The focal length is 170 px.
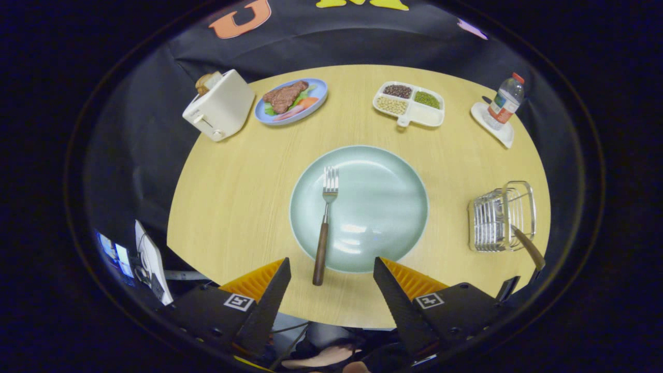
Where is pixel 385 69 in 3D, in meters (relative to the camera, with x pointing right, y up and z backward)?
(0.164, 0.460, -0.390)

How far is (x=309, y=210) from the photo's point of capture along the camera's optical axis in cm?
25.9

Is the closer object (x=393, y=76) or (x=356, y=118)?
(x=356, y=118)

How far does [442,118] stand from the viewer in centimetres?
27.2

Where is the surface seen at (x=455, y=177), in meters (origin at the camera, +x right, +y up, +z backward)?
(0.215, 0.025, -0.245)

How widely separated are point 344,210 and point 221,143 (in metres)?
0.403

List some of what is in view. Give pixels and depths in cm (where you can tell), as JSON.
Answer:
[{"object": "white toaster", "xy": [220, 106], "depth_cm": 25.5}, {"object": "pale green plate", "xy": [383, 207], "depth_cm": 24.6}, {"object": "wire cutlery holder", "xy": [501, 216]}, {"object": "fork", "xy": [324, 228], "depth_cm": 22.6}, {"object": "water bottle", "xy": [504, 101]}, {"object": "round table", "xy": [243, 176], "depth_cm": 31.8}]

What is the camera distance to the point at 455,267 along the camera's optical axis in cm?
19.5

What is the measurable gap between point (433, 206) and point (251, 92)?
22.84 inches

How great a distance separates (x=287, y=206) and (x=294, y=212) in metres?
0.040

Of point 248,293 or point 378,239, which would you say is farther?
point 378,239

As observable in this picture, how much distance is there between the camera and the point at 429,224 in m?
0.229

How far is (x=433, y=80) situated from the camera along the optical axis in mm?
343

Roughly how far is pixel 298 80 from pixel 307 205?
1.387ft

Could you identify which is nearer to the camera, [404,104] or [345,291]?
[345,291]

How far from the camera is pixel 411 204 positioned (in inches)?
9.32

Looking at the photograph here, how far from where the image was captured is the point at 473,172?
0.788 ft

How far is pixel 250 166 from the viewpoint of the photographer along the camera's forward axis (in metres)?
0.324
